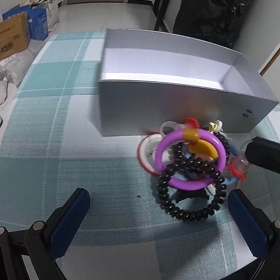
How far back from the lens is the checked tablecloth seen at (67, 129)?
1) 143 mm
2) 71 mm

1)

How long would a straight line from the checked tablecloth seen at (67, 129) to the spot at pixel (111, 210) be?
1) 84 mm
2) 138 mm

1)

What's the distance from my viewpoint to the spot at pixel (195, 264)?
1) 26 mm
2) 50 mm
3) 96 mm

3)

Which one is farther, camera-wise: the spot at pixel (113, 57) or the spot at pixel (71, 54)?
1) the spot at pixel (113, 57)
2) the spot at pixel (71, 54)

2)

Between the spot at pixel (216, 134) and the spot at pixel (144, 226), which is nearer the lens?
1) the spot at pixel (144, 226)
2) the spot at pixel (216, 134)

1)

